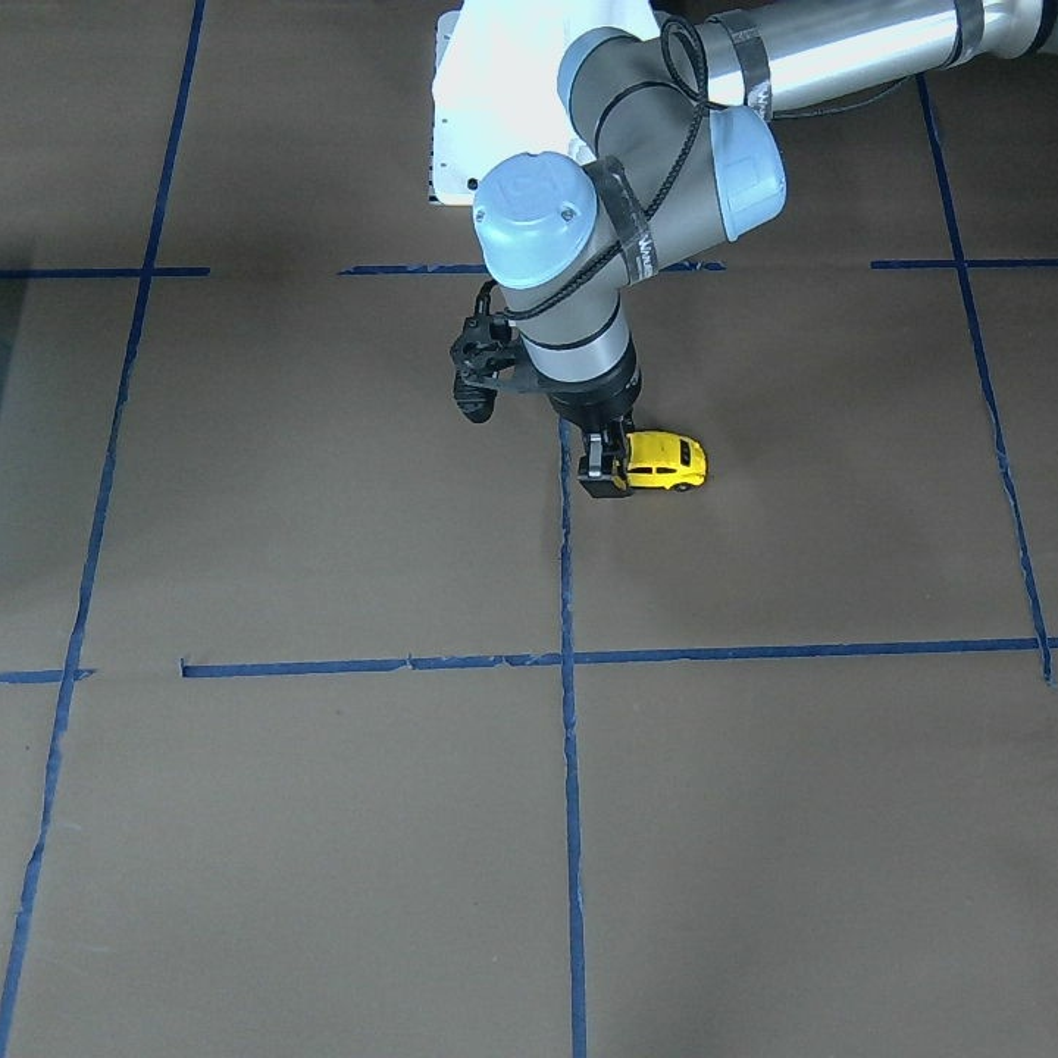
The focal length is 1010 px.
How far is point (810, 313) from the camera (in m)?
0.984
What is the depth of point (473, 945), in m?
0.742
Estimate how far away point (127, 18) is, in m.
1.110
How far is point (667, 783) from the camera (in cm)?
79.7
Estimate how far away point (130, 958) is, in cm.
72.9
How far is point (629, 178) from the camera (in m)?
0.623
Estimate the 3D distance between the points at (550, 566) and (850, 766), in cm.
29.7
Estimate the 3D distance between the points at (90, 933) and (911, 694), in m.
0.651
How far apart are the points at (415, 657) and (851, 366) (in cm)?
48.5
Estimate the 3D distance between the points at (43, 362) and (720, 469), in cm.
62.4
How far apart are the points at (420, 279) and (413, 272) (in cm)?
1.4
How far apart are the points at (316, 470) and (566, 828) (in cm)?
37.9
